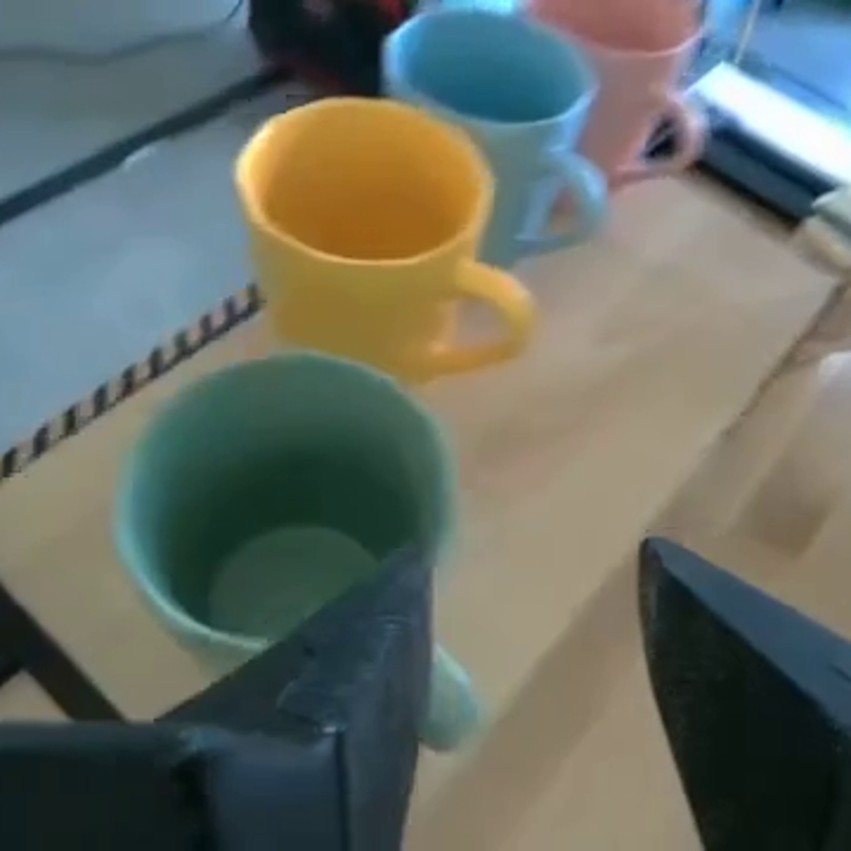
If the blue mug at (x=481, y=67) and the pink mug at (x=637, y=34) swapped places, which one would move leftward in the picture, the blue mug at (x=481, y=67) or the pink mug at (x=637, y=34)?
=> the pink mug
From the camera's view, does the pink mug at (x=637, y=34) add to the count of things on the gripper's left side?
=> no
